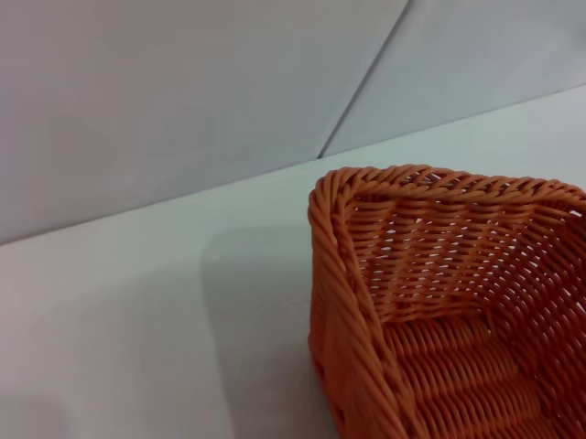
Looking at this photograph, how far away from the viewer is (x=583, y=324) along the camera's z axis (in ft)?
1.28

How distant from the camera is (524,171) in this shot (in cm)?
53.3
